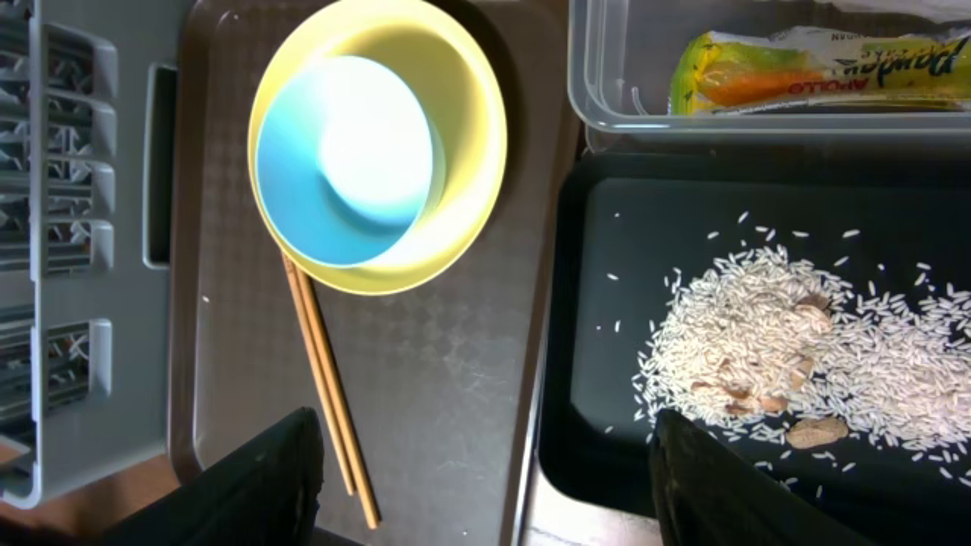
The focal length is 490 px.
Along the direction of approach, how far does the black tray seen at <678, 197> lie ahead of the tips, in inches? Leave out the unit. 7.5
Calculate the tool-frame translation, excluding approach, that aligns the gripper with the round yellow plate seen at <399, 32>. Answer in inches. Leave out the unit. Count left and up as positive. 2.1, 3.1
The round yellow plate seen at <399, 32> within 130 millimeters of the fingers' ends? no
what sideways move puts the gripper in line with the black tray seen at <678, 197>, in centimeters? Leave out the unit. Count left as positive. -10.7
